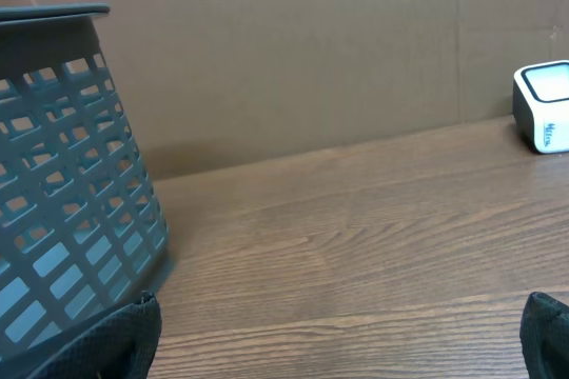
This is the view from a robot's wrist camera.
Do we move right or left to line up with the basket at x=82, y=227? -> left
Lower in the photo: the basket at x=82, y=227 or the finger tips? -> the finger tips
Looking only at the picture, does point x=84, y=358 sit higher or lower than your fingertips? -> lower
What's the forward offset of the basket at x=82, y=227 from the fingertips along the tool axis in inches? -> 6.9
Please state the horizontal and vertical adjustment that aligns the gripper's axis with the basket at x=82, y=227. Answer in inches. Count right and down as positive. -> (-8.5, 3.3)
